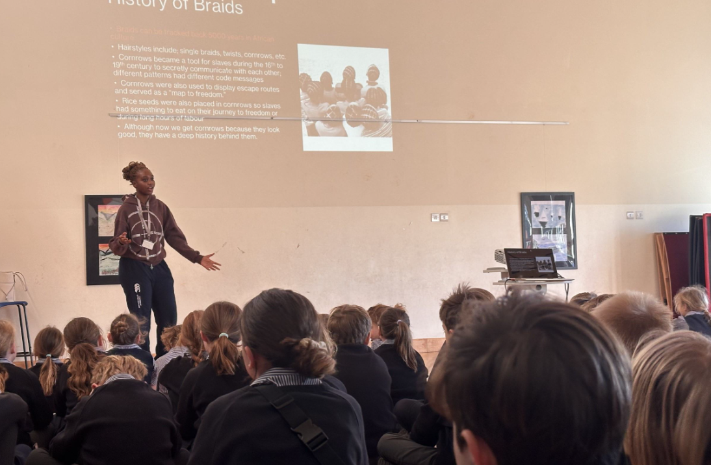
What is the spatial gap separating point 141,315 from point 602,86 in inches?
230

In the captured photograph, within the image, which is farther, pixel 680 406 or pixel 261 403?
pixel 261 403

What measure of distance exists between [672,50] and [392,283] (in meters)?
4.63

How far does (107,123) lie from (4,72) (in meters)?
0.97

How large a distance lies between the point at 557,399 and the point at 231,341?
5.88ft

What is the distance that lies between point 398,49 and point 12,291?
456 cm

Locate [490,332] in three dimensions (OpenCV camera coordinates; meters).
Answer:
(0.16, 0.11, 0.68)

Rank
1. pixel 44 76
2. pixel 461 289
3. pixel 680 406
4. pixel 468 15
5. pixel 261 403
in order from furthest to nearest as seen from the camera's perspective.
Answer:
pixel 468 15, pixel 44 76, pixel 461 289, pixel 261 403, pixel 680 406

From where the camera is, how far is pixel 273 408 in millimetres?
1312

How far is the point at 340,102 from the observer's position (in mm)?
6344

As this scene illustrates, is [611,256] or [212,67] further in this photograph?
[611,256]

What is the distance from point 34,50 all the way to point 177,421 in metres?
4.60

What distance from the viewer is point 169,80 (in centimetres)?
579

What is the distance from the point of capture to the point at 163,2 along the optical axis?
230 inches

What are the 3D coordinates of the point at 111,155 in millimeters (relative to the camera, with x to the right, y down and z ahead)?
(-2333, -736, 5656)

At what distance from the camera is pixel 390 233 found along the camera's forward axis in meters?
6.42

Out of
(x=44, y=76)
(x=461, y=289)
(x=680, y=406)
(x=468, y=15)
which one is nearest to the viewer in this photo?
(x=680, y=406)

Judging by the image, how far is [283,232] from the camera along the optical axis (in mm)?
6121

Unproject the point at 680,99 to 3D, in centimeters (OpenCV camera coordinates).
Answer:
(403, -166, 735)

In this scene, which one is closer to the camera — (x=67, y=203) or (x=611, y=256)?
(x=67, y=203)

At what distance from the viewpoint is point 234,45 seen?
6023 millimetres

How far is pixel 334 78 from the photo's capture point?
6363 mm

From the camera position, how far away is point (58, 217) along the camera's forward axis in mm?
5504
